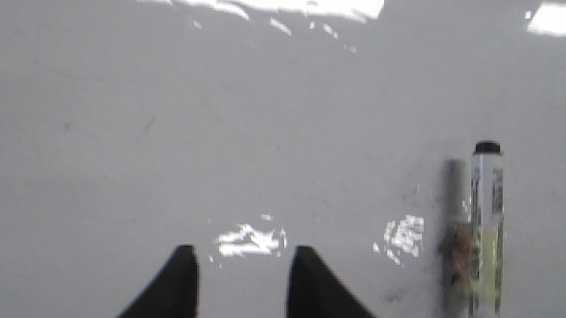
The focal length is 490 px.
What distance is the marker located at x=487, y=180 from the robot's fingertips? Tell me briefly. Answer: 21.8 cm.
